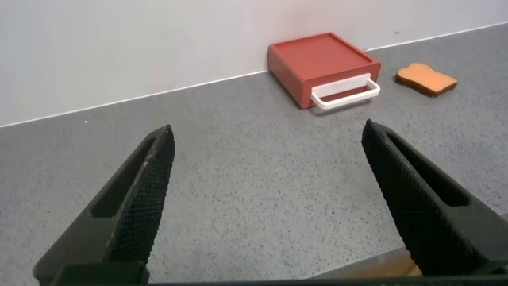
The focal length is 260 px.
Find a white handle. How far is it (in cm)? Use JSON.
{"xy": [327, 90], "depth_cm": 57.9}
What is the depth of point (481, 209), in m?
0.074
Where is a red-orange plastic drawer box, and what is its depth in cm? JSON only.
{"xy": [325, 71], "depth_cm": 57.7}
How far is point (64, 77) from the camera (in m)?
0.631
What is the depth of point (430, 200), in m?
0.077
